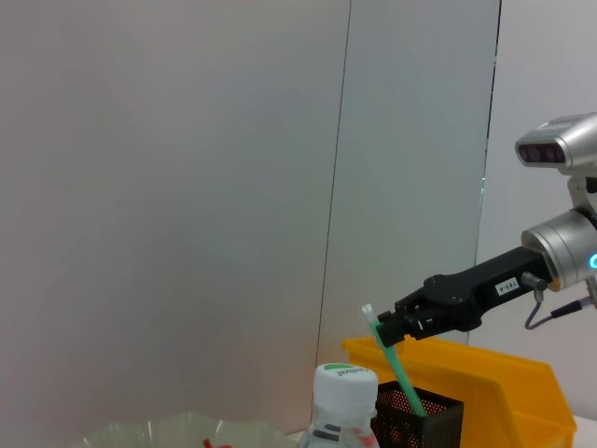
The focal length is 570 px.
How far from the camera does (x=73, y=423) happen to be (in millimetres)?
482

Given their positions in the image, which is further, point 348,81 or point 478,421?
point 348,81

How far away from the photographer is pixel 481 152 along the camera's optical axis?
98.7 centimetres

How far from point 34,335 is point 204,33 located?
12.19 inches

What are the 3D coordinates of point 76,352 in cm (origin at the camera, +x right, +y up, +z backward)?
(-18.0, -10.5, -47.7)

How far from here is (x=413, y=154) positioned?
0.83 m

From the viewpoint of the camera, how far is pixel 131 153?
19.62 inches

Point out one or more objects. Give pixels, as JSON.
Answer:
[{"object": "glue", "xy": [400, 371]}]

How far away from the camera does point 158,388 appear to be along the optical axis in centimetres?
54.0

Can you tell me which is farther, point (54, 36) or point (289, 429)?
point (289, 429)

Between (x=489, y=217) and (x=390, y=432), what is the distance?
61.5cm

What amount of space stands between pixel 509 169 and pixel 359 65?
1.297ft

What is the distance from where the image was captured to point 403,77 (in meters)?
0.79

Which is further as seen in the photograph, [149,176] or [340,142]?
[340,142]

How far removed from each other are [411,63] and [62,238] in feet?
1.80

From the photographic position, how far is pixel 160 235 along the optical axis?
52.6 cm

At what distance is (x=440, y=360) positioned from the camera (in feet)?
2.32

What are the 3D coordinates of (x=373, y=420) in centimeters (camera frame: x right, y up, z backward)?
(6.7, -16.1, -47.4)
